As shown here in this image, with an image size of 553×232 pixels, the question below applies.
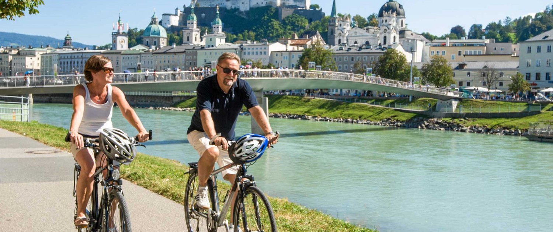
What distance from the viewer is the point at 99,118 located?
15.3 ft

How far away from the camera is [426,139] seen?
3797 centimetres

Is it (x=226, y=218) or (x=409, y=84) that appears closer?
(x=226, y=218)

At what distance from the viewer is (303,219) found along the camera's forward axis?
6766mm

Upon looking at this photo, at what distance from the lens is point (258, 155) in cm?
421

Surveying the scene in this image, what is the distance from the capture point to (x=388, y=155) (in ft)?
90.9

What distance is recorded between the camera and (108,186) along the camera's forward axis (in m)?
4.33

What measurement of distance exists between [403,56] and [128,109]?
224ft

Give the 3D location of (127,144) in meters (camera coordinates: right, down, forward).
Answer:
(-0.94, 0.18, 4.21)

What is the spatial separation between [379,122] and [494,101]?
9545mm

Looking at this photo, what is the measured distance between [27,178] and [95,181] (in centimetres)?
404

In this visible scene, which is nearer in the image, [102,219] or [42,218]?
[102,219]

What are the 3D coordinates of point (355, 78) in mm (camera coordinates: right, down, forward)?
(5358, -2547, 45469)

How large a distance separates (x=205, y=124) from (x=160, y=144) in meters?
24.9

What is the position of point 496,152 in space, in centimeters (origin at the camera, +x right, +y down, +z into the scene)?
(1003, 165, 3041)

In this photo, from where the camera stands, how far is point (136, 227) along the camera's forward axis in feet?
18.0

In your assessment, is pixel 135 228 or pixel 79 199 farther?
pixel 135 228

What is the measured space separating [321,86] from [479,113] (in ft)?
41.4

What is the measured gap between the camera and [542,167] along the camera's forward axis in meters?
24.6

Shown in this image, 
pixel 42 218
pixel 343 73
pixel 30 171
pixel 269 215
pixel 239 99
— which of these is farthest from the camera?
pixel 343 73

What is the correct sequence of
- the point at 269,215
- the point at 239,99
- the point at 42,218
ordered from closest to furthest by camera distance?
the point at 269,215
the point at 239,99
the point at 42,218

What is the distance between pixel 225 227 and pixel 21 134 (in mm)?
11692

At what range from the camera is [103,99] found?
183 inches
